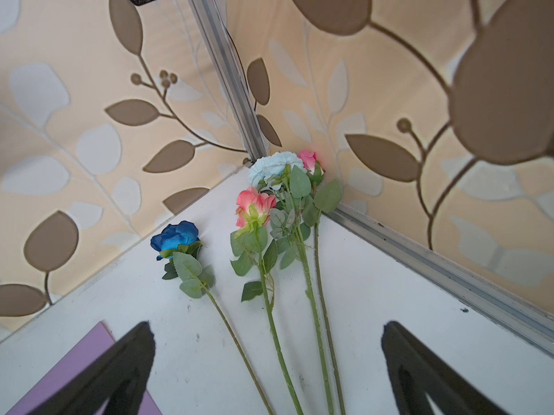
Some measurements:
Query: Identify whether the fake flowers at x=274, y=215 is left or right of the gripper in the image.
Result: Right, I think.
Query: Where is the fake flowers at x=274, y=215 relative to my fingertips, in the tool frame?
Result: Shift 14 mm to the right, 105 mm down and 272 mm forward.
